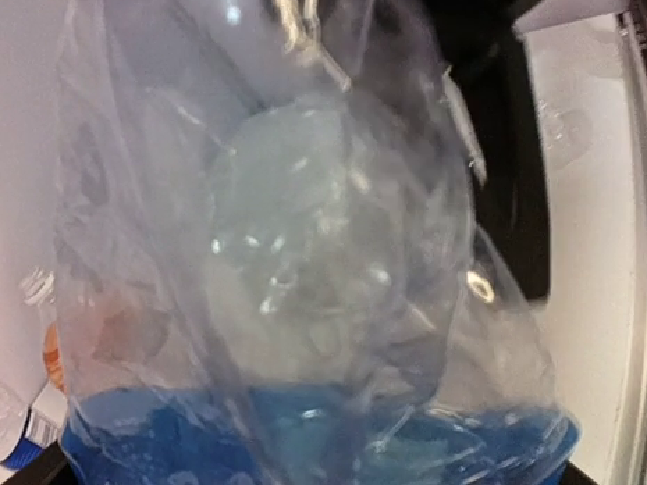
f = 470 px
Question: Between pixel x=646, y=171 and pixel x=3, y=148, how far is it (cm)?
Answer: 77.3

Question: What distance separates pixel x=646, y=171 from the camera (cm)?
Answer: 31.6

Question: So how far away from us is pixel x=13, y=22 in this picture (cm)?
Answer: 56.6

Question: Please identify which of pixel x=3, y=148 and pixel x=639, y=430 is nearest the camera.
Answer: pixel x=639, y=430

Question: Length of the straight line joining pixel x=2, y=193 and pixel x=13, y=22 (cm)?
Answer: 27.2

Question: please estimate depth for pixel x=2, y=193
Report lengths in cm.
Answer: 57.2

